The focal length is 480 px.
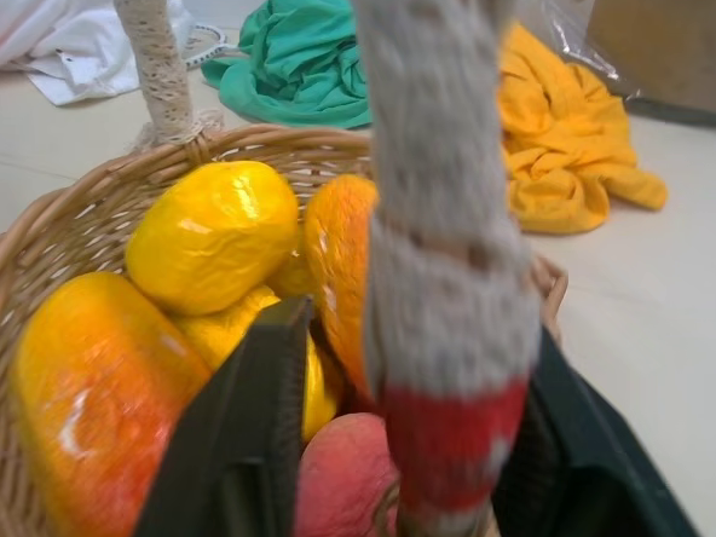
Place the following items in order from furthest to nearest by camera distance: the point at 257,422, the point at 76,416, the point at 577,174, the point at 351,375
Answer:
the point at 577,174 → the point at 351,375 → the point at 76,416 → the point at 257,422

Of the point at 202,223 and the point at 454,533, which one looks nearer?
the point at 454,533

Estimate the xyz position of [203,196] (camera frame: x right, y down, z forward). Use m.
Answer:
(-0.059, -0.027, 0.180)

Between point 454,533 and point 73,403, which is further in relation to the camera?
point 73,403

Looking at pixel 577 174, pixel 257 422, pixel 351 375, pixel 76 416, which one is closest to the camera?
pixel 257 422

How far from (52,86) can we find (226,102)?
0.187m

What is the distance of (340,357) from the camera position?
184 mm

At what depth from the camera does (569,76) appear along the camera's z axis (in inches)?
18.16

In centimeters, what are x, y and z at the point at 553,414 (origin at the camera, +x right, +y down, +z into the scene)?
(2.5, 1.9, 6.2)

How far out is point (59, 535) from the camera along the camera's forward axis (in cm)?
12.6

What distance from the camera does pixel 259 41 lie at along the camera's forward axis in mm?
462

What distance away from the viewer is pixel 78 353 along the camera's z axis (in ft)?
0.475

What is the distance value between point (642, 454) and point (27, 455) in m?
0.154

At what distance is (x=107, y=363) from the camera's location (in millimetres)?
144

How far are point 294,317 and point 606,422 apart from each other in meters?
0.050

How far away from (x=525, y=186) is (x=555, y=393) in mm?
313

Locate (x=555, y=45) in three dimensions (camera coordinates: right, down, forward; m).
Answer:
(0.217, -0.245, 0.528)

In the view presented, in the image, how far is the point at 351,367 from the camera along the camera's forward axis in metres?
0.181

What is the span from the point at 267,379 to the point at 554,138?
1.334 feet

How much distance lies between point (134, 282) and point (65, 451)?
69 mm

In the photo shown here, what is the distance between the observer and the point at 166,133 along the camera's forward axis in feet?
0.684

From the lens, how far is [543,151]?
14.96 inches

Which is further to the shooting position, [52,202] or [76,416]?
[52,202]
